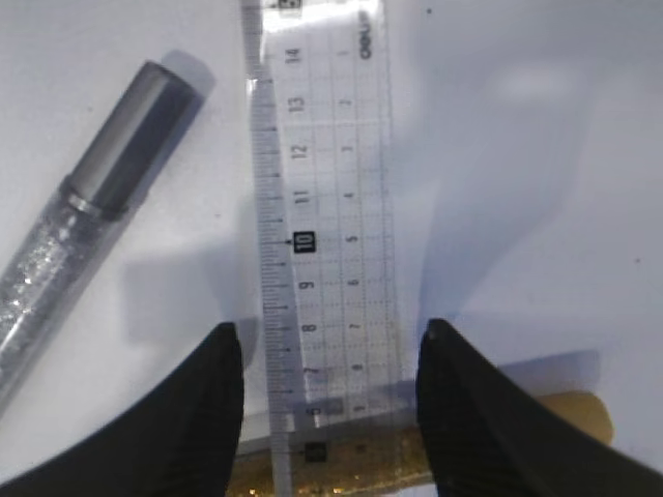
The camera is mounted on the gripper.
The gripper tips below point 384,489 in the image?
no
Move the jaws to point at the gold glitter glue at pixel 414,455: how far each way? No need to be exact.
right: 0.02 m, then down: 0.03 m
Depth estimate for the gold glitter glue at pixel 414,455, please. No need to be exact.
0.12 m
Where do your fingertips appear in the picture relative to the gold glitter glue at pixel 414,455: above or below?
above
